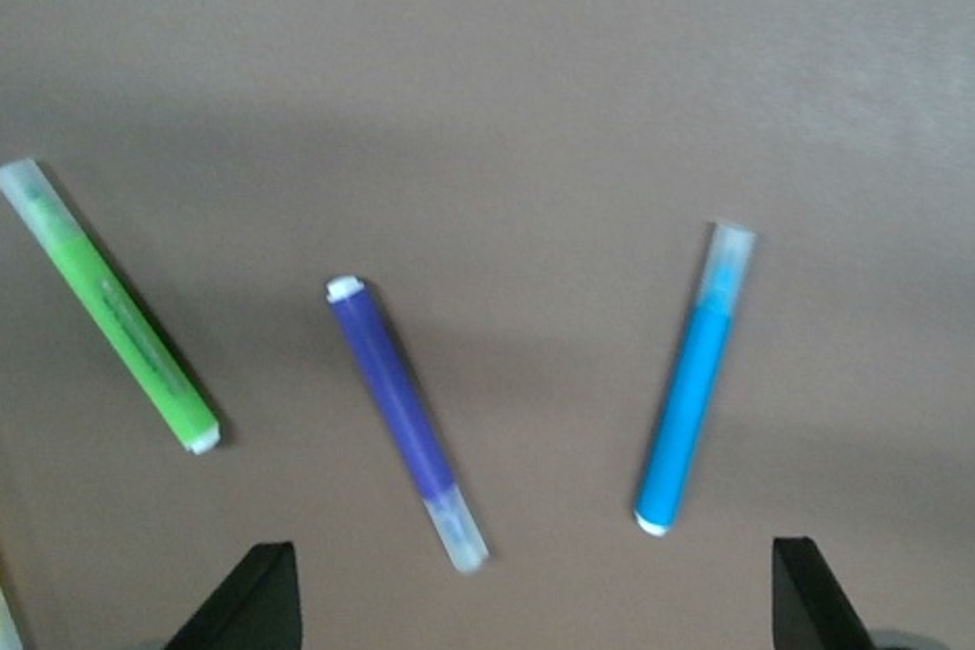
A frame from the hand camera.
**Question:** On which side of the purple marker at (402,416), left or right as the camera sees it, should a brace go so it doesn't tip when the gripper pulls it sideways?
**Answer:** right

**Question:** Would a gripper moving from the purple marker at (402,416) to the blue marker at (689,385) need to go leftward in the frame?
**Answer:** no

